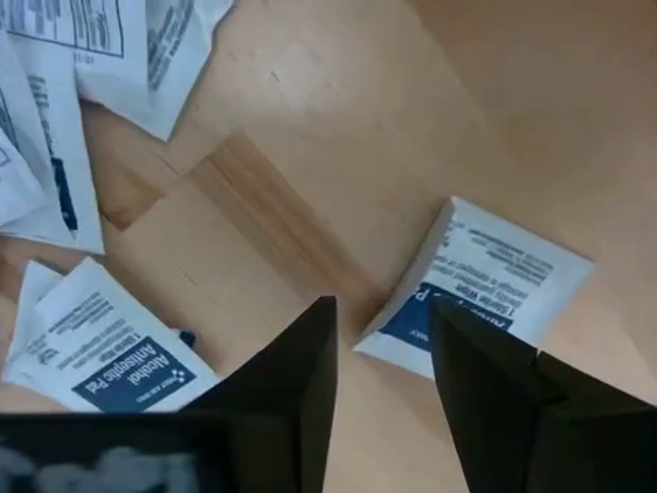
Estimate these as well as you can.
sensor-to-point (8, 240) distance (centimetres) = 12.1
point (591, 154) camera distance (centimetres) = 9.6
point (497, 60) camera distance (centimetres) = 9.0
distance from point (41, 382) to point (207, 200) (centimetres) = 8.5
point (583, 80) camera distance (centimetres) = 9.0
